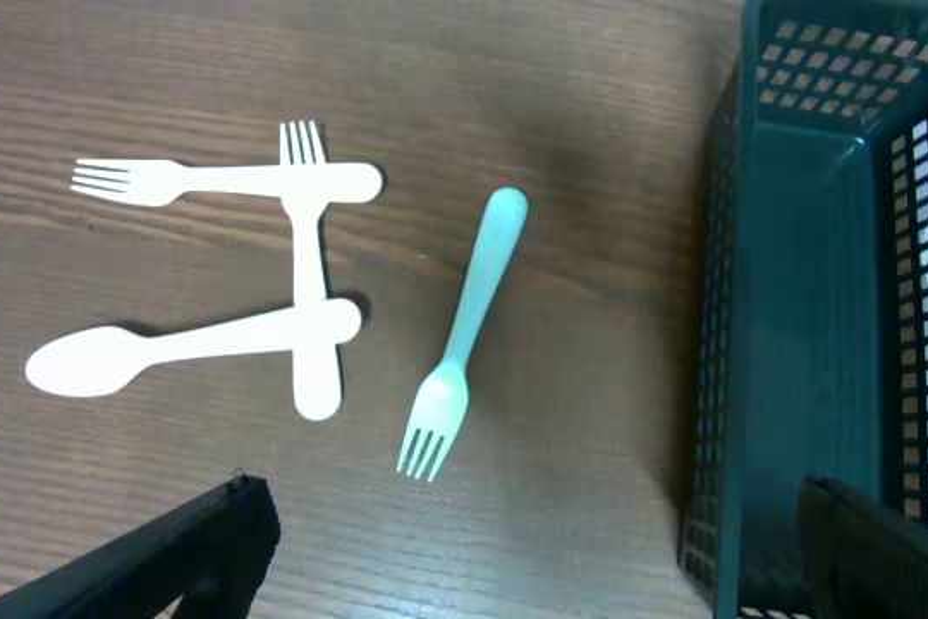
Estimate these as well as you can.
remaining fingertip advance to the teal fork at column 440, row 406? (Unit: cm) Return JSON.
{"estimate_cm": 16}

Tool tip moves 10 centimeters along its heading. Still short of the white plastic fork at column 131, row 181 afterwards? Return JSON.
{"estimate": true}

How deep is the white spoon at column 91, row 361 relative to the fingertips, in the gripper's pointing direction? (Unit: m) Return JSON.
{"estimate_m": 0.16}

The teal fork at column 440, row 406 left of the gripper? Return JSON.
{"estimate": true}

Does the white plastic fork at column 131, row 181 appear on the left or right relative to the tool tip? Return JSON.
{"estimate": "left"}

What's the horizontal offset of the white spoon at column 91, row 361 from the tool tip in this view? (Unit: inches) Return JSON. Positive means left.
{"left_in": 8}

